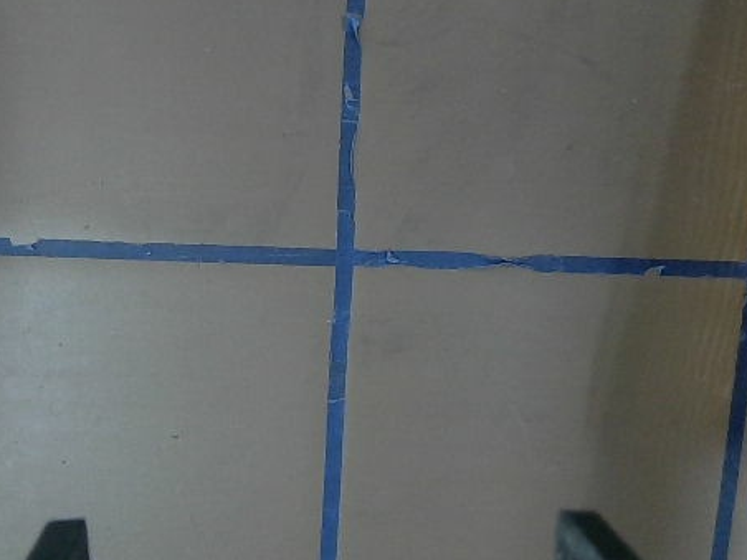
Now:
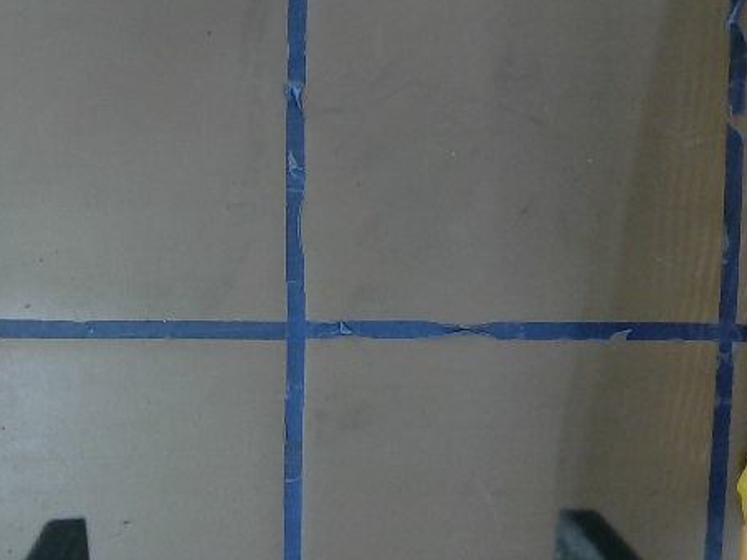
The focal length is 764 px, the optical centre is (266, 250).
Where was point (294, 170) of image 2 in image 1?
[350, 102]
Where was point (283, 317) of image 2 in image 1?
[333, 245]
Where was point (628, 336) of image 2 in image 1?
[662, 271]
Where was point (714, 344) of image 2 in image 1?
[743, 282]
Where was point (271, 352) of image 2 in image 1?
[320, 278]
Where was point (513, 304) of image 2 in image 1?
[553, 239]
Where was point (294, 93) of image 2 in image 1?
[353, 25]
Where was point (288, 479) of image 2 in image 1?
[331, 400]
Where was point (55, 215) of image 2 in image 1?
[115, 139]
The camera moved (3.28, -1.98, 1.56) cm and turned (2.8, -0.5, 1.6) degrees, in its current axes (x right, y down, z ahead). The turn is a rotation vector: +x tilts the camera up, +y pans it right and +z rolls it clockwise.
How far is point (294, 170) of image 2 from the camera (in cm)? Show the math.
In image 1: (350, 102)
Lens distortion: small
Corrected for the turn = (350, 102) rotated by (-2.8, 0.5, -1.6) degrees = (352, 138)
Shift in x = 352 - 294 = 58 px
Pixels from centre = 352 - 266 = 86 px
Depth = (focal length × move right - pixels from centre × move ahead) / shift = (764 × 3.28 - 86 × 1.56) / 58 = (2505.92 - 134.16) / 58 = 2371.76 / 58 = 40.9 cm
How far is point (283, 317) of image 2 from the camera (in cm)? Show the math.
In image 1: (333, 245)
Lens distortion: small
Corrected for the turn = (333, 245) rotated by (-2.8, 0.5, -1.6) degrees = (340, 280)
Shift in x = 340 - 283 = 57 px
Pixels from centre = 340 - 266 = 74 px
Depth = (focal length × move right - pixels from centre × move ahead) / shift = (764 × 3.28 - 74 × 1.56) / 57 = (2505.92 - 115.44) / 57 = 2390.48 / 57 = 41.9 cm
